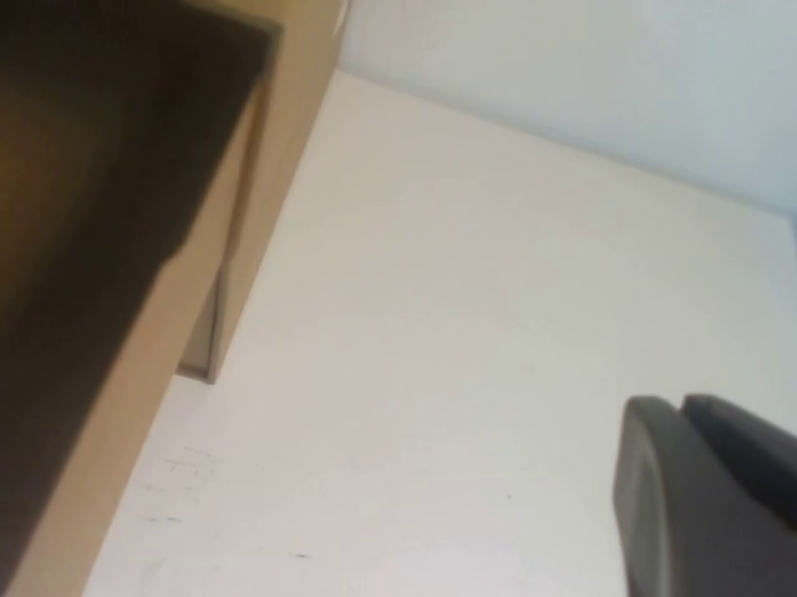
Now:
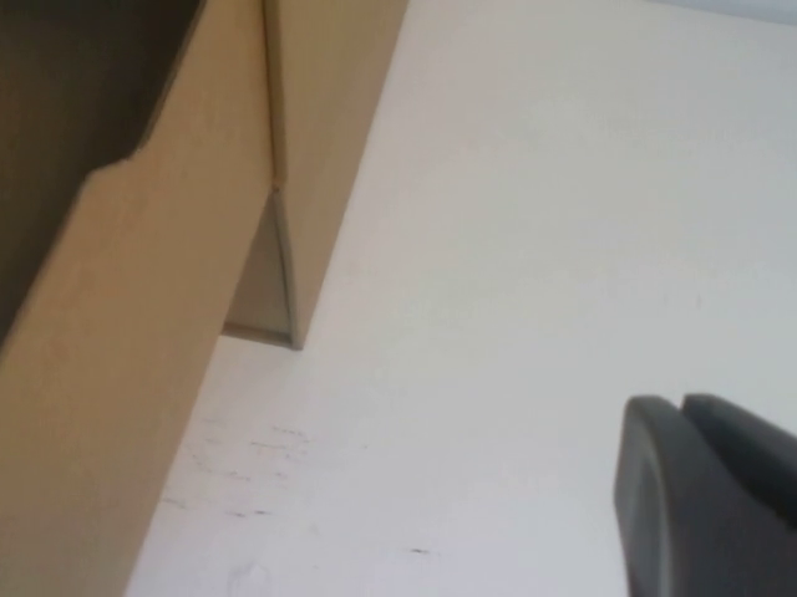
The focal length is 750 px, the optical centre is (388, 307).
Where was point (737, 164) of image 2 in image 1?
[573, 263]
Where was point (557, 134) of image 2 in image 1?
[438, 223]
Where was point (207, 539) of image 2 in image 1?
[123, 539]
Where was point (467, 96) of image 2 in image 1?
[368, 181]
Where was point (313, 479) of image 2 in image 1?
[218, 493]
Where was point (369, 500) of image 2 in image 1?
[264, 513]
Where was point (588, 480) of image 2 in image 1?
[441, 505]
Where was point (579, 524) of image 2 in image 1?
[432, 539]
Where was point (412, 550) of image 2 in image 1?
[298, 555]
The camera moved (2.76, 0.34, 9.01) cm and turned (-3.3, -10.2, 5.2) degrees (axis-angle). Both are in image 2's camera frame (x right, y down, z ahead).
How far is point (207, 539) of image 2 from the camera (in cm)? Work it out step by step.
Match in image 1: (123, 539)
Lens distortion: small
With the camera's turn undone = (123, 539) rotated by (3.3, 10.2, -5.2) degrees = (287, 499)
Disparity in x = 287 − 207 = 80 px
Pixels from centre = 287 − 388 = -101 px
Depth = (focal length × move right − pixels from centre × move ahead) / disparity = (750 × 2.76 − (-101) × 9.01) / 80 = (2070 − (-910.01)) / 80 = 2980.01 / 80 = 37.3 cm
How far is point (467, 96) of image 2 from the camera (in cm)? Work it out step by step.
Match in image 1: (368, 181)
Lens distortion: small
With the camera's turn undone = (368, 181) rotated by (3.3, 10.2, -5.2) degrees = (489, 131)
Disparity in y = 131 − 96 = 35 px
Pixels from centre = 131 − 307 = -176 px
Depth = (focal length × move down − pixels from centre × move ahead) / disparity = (750 × 0.34 − (-176) × 9.01) / 35 = (255 − (-1585.76)) / 35 = 1840.76 / 35 = 52.6 cm
